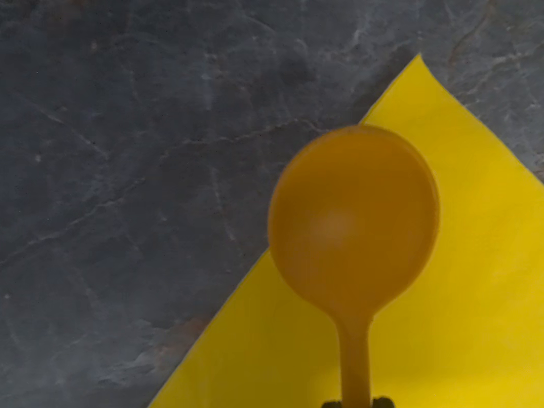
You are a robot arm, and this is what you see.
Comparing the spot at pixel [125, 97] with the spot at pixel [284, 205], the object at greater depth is the spot at pixel [125, 97].
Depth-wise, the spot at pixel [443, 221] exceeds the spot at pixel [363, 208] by 28 millimetres.
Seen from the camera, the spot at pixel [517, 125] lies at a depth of 103 millimetres.
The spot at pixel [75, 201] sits 119 millimetres from the camera.
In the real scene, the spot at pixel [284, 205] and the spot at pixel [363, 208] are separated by 18 millimetres, point to point.
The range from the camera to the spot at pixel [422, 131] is 104 millimetres.
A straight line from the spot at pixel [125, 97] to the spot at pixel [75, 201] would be 33 millimetres long.
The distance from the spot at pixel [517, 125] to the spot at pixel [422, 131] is 35 millimetres.
